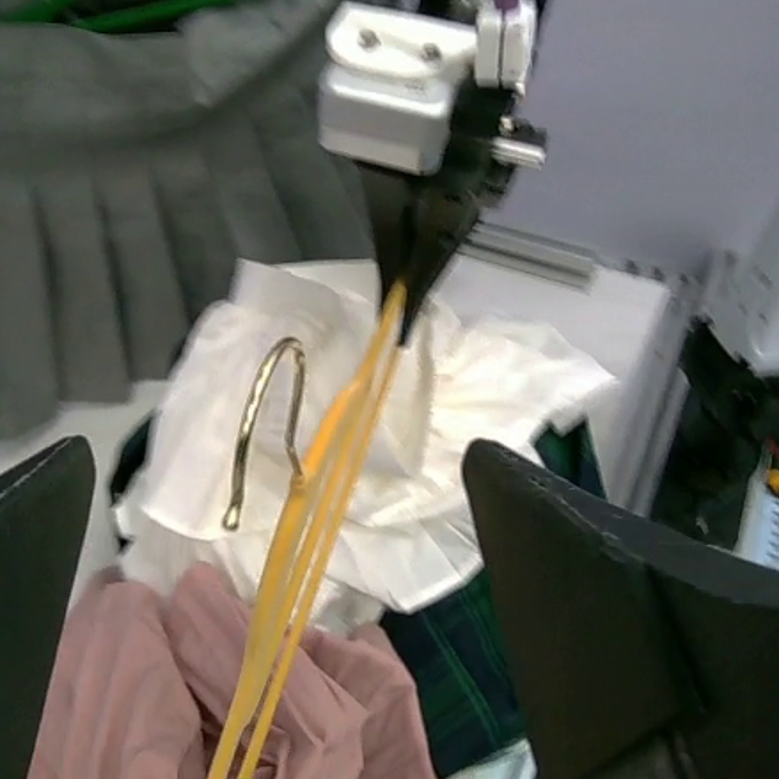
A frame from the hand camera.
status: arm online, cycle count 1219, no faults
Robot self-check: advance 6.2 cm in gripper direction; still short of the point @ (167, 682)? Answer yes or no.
No.

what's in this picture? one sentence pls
A wrist camera view of a pile of clothes or fabric with a gold hook and yellow straps, and another black and silver gripper-like tool reaching in from the top.

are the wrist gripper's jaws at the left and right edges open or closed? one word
Open

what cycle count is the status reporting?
The cycle count is 1219.

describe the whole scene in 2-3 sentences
White, dusty pink and dark green plaid fabrics are heaped on a pale surface, with grey pleated fabric at the upper left. A black and silver tool at the top holds the end of some yellow straps, and a gold hook sits over the white fabric. Two dark gripper jaws frame the view on either side.

